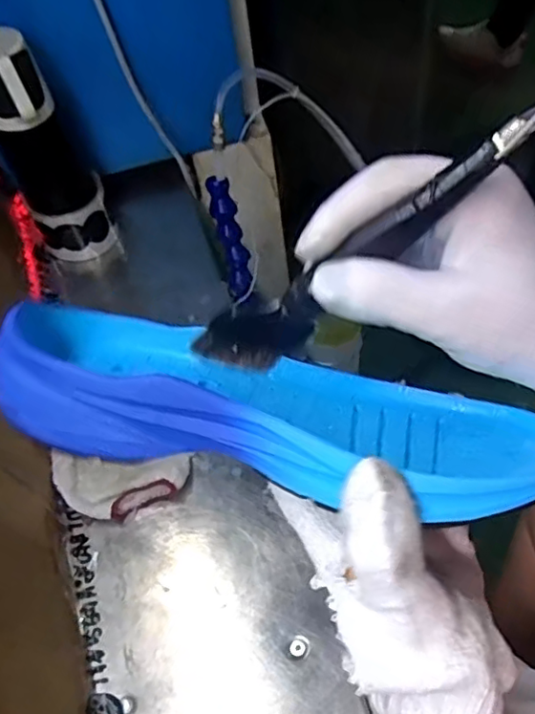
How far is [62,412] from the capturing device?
0.796ft

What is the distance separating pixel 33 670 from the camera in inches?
15.44

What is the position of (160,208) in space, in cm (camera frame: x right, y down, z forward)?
(-12.2, -16.6, 80.7)

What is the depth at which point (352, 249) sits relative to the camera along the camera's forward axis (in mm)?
247

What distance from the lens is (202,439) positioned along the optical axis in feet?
0.792

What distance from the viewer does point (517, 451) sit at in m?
0.241

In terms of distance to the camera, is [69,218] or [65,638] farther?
[69,218]

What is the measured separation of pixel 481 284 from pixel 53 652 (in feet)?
1.289

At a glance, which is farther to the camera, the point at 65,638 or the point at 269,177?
the point at 269,177

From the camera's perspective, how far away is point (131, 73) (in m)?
0.722

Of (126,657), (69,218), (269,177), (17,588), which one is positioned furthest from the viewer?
(269,177)

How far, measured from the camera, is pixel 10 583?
40.8 cm

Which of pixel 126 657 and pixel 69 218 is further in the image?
pixel 69 218

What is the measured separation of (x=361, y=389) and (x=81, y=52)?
0.551m

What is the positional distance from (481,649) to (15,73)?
22.76 inches

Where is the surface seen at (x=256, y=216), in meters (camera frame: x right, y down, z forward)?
(-0.008, -0.187, 0.934)

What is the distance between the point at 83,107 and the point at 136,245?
5.62 inches

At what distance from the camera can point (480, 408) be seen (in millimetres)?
272

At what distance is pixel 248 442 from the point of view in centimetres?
23.6

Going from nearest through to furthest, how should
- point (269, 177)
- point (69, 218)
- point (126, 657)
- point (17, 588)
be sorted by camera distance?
point (17, 588) < point (126, 657) < point (69, 218) < point (269, 177)

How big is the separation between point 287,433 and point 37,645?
0.303 m

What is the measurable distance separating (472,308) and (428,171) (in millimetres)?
51

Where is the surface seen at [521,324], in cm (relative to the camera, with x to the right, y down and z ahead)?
(9.8, -1.1, 23.0)
